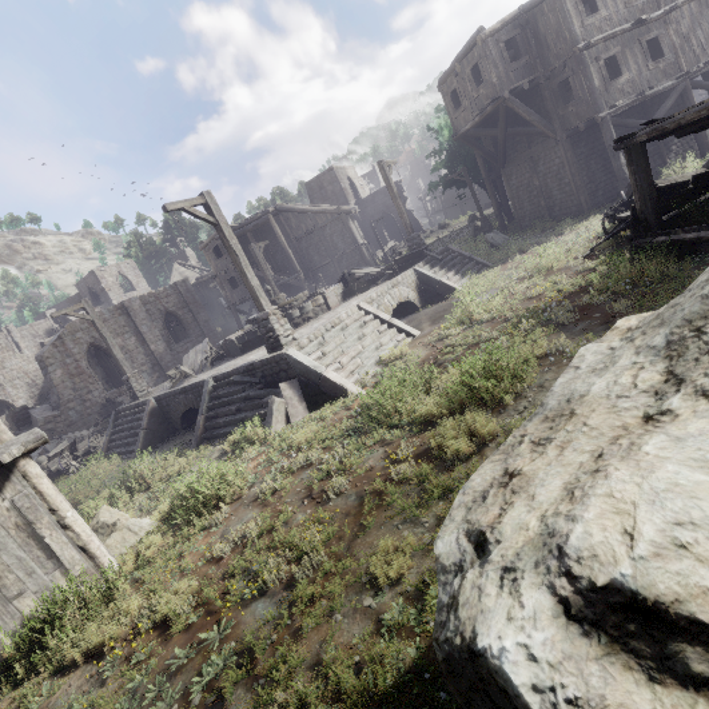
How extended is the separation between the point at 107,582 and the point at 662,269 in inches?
453

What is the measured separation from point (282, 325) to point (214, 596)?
804cm

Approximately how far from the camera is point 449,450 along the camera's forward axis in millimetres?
5740

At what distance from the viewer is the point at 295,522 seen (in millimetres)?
6256

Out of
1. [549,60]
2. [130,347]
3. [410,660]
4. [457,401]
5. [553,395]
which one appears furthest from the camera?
[130,347]

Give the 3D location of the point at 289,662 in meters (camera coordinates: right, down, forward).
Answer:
(-0.59, 2.78, 3.89)

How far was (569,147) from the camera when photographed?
20082mm

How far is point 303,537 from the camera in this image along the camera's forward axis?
5.58 m

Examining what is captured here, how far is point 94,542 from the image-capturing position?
7266mm

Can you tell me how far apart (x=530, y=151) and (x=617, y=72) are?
4.79 metres

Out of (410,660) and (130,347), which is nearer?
(410,660)

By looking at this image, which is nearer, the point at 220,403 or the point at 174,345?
the point at 220,403

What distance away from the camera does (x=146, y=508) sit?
9.99 metres

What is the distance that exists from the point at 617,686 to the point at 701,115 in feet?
33.6

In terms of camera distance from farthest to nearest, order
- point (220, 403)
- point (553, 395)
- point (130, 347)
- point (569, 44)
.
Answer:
1. point (130, 347)
2. point (569, 44)
3. point (220, 403)
4. point (553, 395)

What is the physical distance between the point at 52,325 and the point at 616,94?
63.6m

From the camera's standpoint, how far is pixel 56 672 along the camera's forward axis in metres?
5.55

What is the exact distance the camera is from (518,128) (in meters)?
21.3

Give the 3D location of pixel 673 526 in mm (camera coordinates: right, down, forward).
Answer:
(970, 524, 1285)

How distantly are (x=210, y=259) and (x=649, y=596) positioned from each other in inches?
1521

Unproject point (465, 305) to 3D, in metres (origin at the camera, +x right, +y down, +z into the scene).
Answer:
(3.16, -1.41, 12.14)

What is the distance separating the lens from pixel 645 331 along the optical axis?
8.52ft

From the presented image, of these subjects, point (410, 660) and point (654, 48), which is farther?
point (654, 48)
